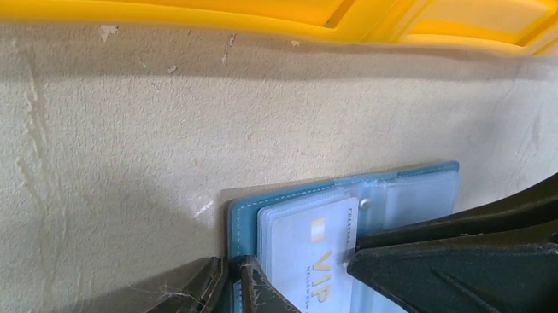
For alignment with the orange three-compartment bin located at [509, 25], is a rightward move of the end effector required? yep
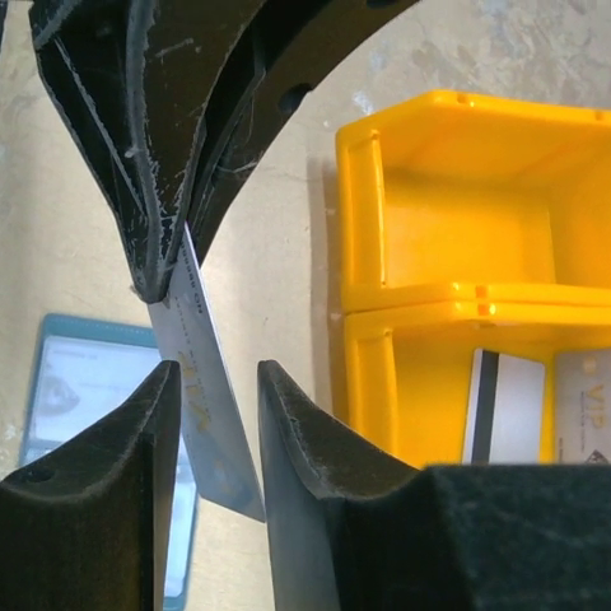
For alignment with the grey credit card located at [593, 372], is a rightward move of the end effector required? yep
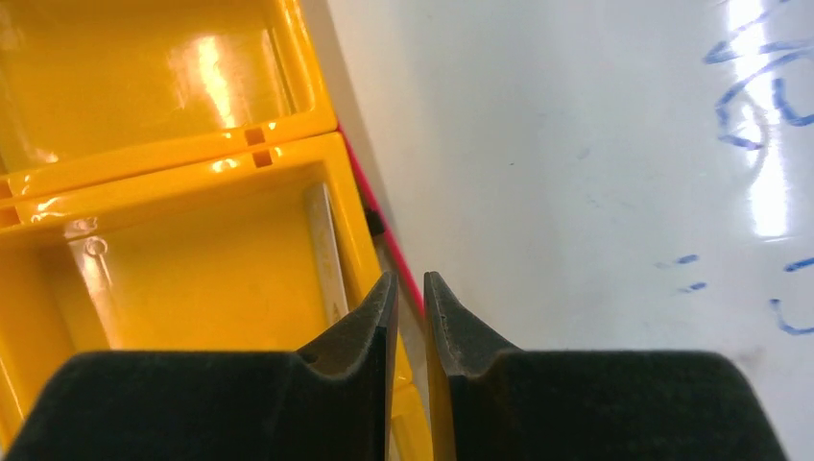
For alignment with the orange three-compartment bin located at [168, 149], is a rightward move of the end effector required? nope
